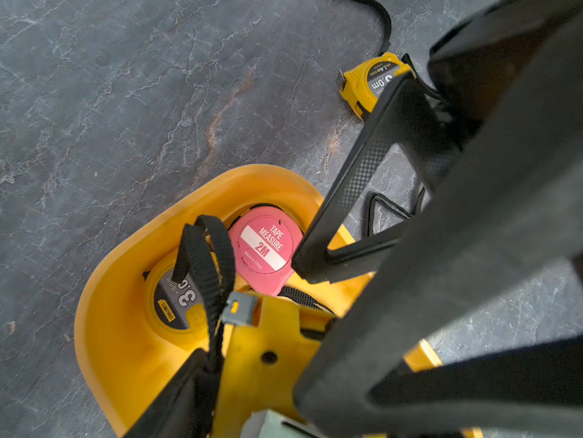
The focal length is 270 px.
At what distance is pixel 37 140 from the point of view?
0.221 m

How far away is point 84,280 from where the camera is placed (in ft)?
0.681

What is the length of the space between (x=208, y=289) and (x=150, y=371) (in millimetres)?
133

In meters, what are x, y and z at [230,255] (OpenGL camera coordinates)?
(-0.023, -0.013, -0.100)

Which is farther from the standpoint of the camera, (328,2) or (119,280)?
(328,2)

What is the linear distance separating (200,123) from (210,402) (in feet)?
0.708

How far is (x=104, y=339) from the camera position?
0.506 feet

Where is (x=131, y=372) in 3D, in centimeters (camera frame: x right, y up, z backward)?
(-9.7, -8.7, -16.3)

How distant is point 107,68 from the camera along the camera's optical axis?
0.781 ft

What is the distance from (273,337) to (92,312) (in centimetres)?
13.3

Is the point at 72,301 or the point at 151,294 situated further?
the point at 72,301

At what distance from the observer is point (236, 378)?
70 mm

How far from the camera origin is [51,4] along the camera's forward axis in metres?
0.241

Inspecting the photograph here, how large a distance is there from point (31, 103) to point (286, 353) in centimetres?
29.6

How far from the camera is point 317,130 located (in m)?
0.253

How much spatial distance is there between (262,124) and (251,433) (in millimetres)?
223

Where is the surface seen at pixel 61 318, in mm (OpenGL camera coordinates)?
(-173, -70, -202)

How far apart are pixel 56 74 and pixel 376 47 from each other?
11.88 inches

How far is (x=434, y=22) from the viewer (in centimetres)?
29.1

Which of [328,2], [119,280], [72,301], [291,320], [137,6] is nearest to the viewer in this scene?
[291,320]

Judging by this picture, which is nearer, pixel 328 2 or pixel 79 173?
pixel 79 173

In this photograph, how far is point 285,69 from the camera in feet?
0.852

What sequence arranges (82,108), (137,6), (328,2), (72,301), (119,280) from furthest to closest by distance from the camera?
(328,2), (137,6), (82,108), (72,301), (119,280)
